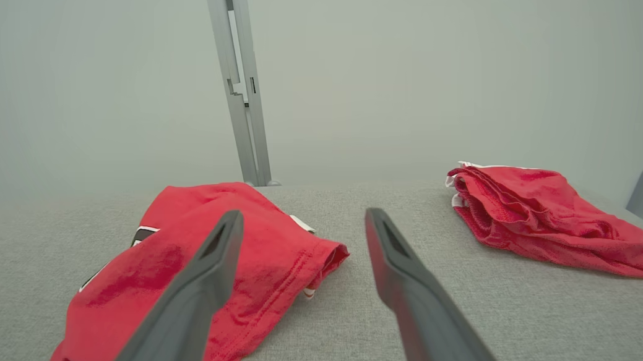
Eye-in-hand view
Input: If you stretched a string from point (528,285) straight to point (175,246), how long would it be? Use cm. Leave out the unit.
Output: 29.5
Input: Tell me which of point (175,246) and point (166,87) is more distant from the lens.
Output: point (166,87)
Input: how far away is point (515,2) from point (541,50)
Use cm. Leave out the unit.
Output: 11.7
